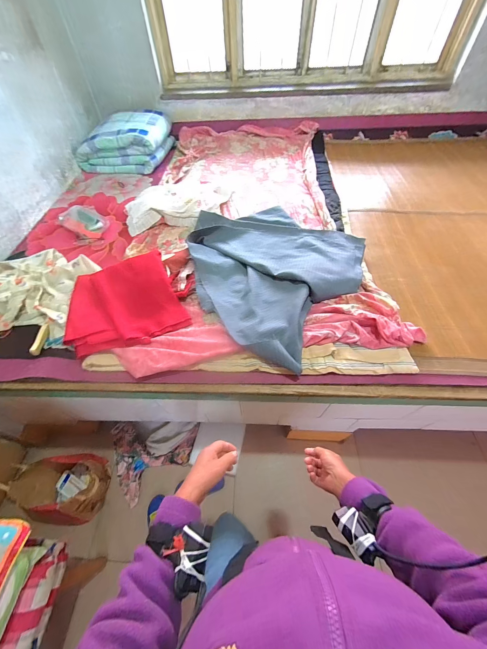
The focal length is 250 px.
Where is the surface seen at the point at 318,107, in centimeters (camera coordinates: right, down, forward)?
(50.9, -147.8, 172.6)

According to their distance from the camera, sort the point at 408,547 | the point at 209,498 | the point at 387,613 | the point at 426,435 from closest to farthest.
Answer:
1. the point at 387,613
2. the point at 408,547
3. the point at 209,498
4. the point at 426,435

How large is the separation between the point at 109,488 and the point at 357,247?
1.573 m

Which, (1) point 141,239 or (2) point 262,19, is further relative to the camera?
(2) point 262,19

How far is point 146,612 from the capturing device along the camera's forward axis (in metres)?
0.291

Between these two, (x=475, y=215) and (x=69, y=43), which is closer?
(x=475, y=215)

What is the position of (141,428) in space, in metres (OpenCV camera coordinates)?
(-0.528, 0.540, 1.309)

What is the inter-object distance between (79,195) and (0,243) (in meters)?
0.529

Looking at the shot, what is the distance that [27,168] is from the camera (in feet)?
4.034

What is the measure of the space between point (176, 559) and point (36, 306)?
914 mm

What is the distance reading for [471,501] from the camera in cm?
113.7

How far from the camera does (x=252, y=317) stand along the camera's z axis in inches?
32.27

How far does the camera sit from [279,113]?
5.857 feet

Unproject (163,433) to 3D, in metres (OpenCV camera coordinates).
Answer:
(-0.401, 0.546, 1.263)

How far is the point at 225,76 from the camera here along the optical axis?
1775 mm

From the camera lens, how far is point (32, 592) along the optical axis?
62.5cm

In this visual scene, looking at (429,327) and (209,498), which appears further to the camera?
(209,498)

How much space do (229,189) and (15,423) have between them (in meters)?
1.585

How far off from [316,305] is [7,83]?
163.8cm

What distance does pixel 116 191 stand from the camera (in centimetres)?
147.1

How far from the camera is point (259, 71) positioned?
5.663 ft

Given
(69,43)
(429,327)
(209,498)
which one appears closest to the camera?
(429,327)

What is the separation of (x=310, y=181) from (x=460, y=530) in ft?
5.954
